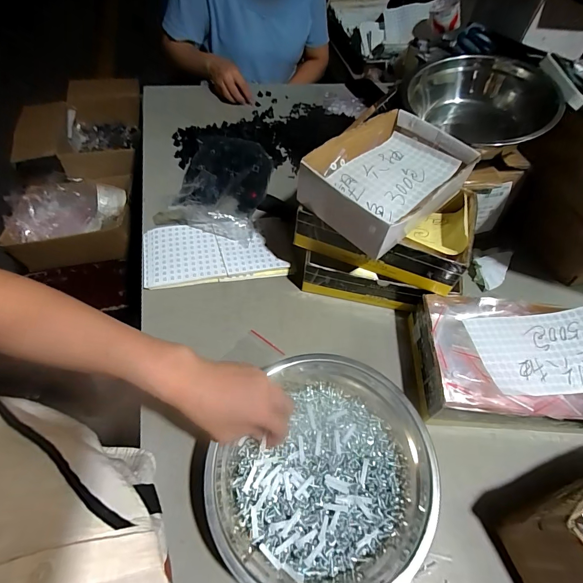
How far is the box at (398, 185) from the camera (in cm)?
51.6
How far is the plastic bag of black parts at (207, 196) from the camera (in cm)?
69.6
